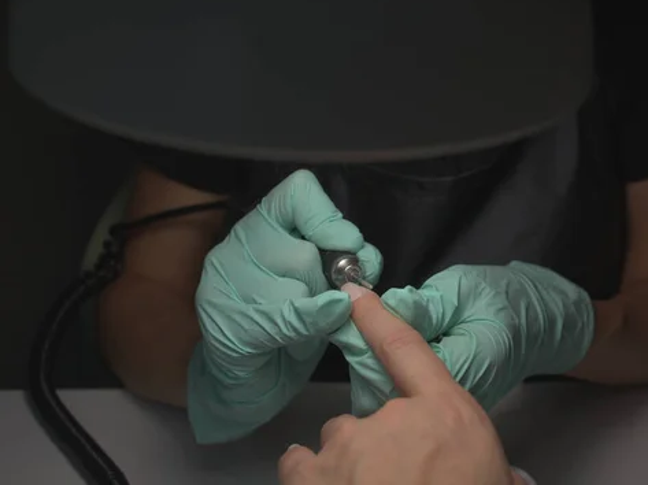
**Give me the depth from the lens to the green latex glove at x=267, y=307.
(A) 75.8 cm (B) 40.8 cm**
(A)

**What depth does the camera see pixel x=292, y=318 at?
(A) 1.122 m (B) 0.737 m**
(B)

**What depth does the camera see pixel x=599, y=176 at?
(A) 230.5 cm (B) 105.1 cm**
(B)

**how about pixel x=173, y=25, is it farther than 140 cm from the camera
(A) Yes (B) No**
(B)

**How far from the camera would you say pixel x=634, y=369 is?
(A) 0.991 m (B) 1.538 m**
(A)

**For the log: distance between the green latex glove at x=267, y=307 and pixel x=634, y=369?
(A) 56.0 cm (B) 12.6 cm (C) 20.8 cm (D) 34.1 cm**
(D)

